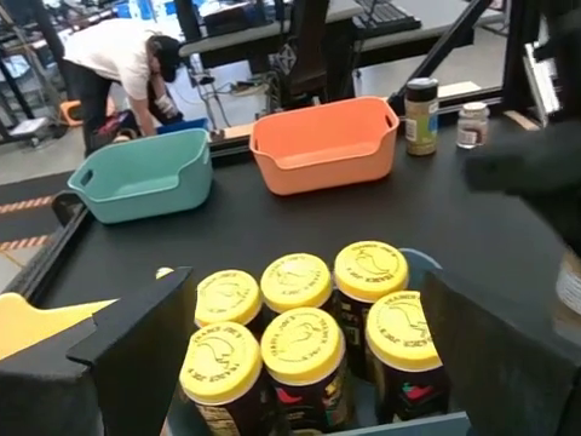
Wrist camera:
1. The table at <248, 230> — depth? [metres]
0.53 m
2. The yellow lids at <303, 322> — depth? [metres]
0.24 m
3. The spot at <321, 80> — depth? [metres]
0.64 m
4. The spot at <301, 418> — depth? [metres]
0.24 m
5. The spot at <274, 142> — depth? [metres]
0.65 m
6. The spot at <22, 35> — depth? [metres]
3.48 m
